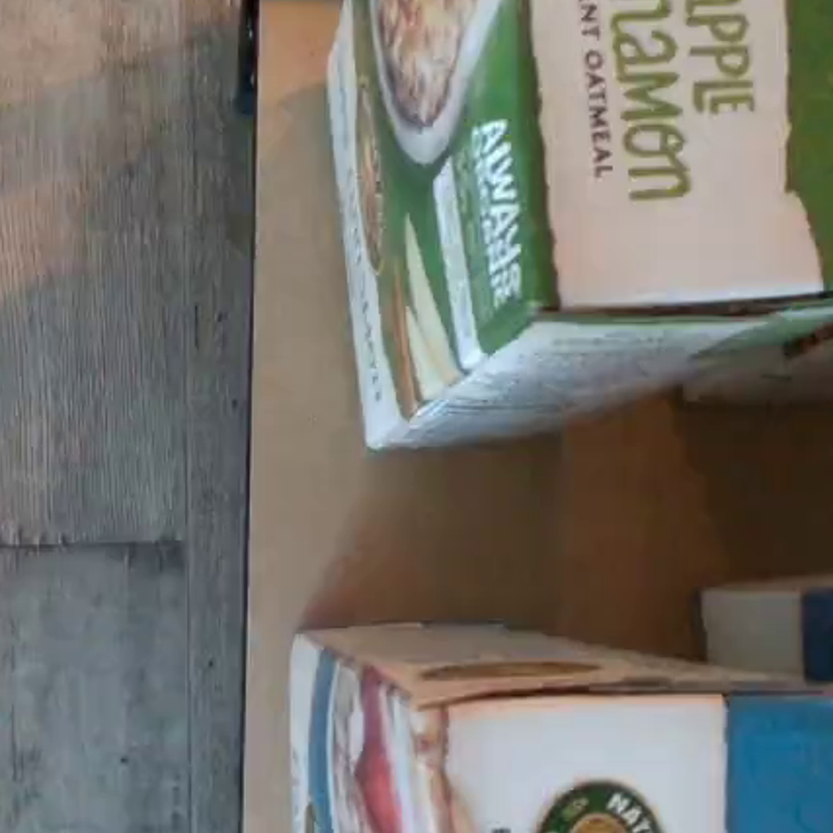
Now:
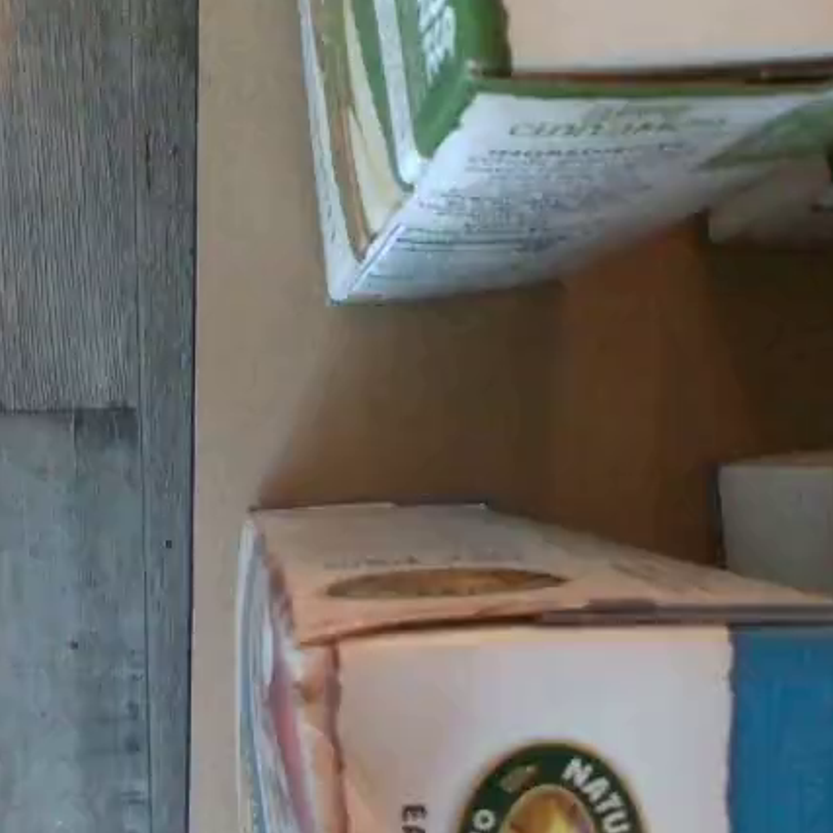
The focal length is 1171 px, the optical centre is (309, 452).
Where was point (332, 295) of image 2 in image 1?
[369, 444]
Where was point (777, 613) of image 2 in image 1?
[757, 686]
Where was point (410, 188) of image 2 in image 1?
[468, 372]
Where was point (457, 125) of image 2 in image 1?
[516, 337]
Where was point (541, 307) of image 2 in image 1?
[545, 455]
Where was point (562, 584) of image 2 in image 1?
[596, 669]
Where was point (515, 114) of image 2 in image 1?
[559, 333]
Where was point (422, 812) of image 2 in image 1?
out of view
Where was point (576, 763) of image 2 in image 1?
[617, 797]
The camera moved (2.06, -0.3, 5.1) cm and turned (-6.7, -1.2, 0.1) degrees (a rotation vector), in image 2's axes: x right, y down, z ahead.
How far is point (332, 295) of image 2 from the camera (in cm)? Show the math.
Same point in image 1: (369, 444)
Lens distortion: small
Without the rotation = (369, 444) rotated by (6.7, 1.2, -0.1) degrees = (394, 306)
Parallax in x = 394 − 332 = 62 px
Pixels from centre = 394 − 309 = 85 px
Depth = (focal length × move right − pixels from centre × move ahead) / parallax = (1171 × 2.06 − 85 × 5.1) / 62 = (2412.26 − 433.5) / 62 = 1978.76 / 62 = 31.9 cm
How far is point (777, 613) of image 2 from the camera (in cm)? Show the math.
Same point in image 1: (757, 686)
Lens distortion: small
Without the rotation = (757, 686) rotated by (6.7, 1.2, -0.1) degrees = (778, 547)
Parallax in y = 547 − 613 = -66 px
Pixels from centre = 547 − 452 = 95 px
Depth = (focal length × move down − pixels from centre × move ahead) / parallax = (1171 × (-0.3) − 95 × 5.1) / (-66) = (-351.3 − 484.5) / (-66) = -835.8 / (-66) = 12.7 cm
